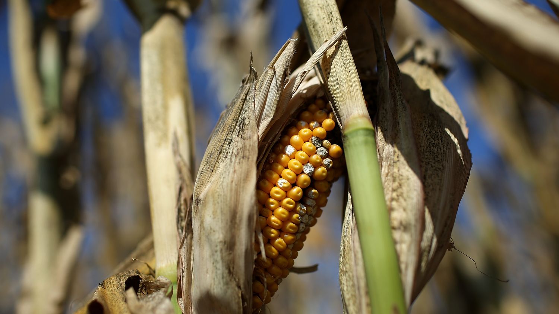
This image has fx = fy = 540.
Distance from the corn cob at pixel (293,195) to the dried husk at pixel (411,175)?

6.8 cm

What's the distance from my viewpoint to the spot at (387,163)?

30.5 cm

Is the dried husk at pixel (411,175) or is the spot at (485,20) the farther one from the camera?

the dried husk at pixel (411,175)

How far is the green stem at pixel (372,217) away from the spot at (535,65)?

10.3 cm

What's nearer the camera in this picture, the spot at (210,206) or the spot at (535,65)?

the spot at (535,65)

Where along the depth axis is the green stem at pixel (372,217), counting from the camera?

27.4 cm

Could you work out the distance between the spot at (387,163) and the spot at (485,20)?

9.2 cm

